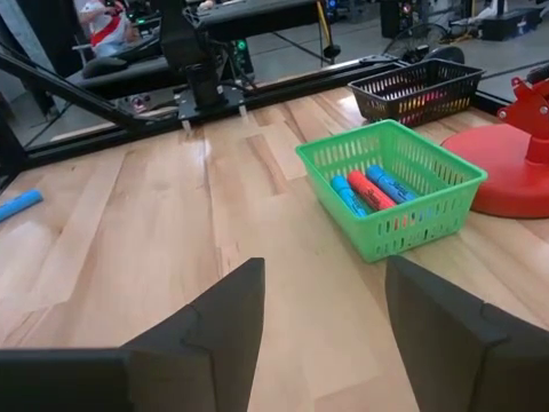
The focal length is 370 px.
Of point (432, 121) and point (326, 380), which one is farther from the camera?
point (432, 121)

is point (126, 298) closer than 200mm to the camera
no

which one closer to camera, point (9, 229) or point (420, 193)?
point (420, 193)

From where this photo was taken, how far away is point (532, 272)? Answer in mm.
257

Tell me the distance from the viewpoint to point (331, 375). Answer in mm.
227

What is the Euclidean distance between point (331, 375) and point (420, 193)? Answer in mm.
204

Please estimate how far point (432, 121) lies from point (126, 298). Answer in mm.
437

